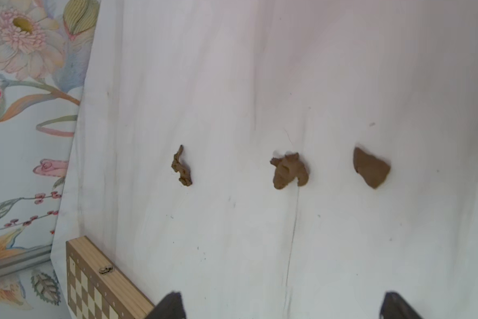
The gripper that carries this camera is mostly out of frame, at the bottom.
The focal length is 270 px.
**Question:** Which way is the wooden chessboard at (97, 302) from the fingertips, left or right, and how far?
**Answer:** 27.5 centimeters left

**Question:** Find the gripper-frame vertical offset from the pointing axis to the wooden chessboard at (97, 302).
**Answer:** 27.6 centimeters down

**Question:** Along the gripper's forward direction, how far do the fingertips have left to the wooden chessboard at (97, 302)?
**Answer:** 20.8 centimeters

